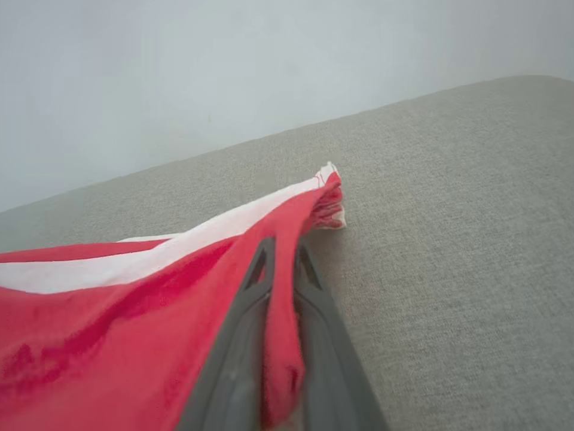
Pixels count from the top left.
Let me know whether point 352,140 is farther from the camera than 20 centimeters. yes
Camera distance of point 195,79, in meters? 0.495 meters
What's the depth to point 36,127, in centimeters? 53.1 centimeters
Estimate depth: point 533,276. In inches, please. 5.6 inches
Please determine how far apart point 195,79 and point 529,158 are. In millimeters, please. 470 millimeters
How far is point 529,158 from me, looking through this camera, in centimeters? 21.2 centimeters
